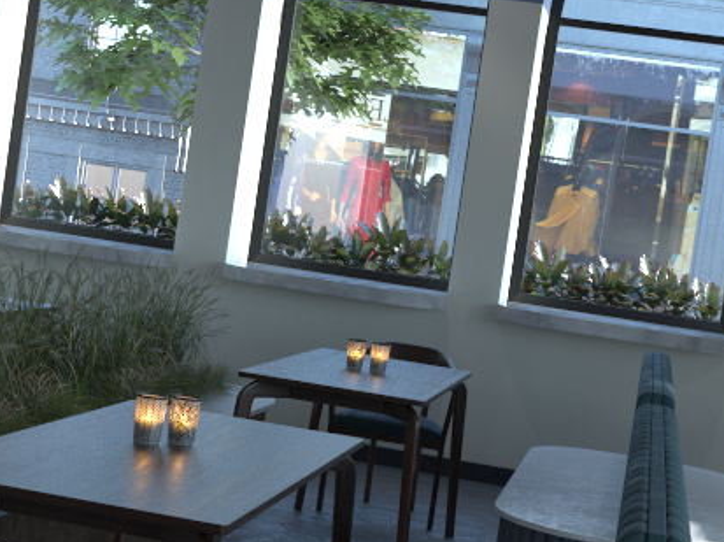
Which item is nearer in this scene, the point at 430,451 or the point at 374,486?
the point at 374,486

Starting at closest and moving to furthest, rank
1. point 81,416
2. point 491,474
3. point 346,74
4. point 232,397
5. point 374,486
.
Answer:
1. point 81,416
2. point 232,397
3. point 374,486
4. point 491,474
5. point 346,74

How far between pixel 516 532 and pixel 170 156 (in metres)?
4.83

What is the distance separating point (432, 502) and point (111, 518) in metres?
4.00

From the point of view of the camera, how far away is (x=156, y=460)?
3.63 meters

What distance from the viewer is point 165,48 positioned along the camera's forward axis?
9.52 m

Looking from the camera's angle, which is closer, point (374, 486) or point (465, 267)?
point (374, 486)

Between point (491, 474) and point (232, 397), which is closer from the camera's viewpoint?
point (232, 397)

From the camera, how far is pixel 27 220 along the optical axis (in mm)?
9673

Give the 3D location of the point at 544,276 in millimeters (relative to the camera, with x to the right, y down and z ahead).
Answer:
(1070, 31, 9101)

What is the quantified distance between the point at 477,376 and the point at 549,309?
57cm

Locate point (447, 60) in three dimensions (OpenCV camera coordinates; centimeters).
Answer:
(51, -125, 919)

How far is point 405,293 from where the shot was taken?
27.8 feet

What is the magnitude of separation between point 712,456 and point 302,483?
5211 mm

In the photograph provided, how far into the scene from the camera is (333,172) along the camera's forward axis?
9332mm

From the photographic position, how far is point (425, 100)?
9218 mm

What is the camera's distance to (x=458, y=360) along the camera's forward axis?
870 cm

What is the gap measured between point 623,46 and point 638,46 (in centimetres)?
9

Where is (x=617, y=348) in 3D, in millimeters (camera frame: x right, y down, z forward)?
(1408, 424, 8530)

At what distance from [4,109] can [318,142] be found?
1949 millimetres

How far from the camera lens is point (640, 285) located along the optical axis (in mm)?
8996

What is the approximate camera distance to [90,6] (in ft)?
31.5

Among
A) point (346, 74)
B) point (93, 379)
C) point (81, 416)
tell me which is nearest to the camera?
point (81, 416)
